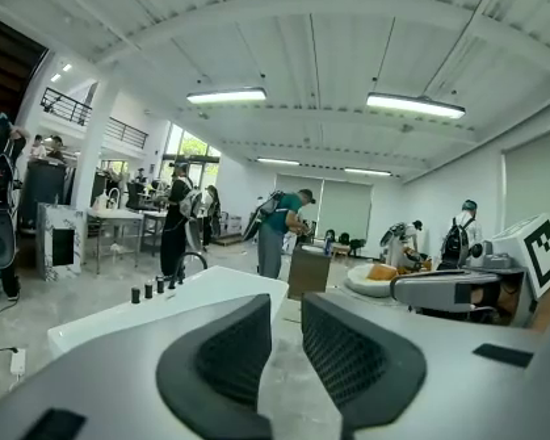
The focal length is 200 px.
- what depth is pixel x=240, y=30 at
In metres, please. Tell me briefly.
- Looks like 1.45 m.
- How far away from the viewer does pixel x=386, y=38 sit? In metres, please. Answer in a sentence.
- Its depth is about 1.24 m.
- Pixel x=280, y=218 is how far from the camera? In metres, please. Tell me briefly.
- About 2.43 m from the camera.
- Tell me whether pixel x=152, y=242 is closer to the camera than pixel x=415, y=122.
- No
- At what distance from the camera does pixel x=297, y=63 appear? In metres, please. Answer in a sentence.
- Its depth is about 1.88 m.
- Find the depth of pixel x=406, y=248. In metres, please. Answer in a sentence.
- Its depth is about 3.54 m.
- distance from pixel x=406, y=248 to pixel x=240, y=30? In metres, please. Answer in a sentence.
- They're about 4.42 m apart.
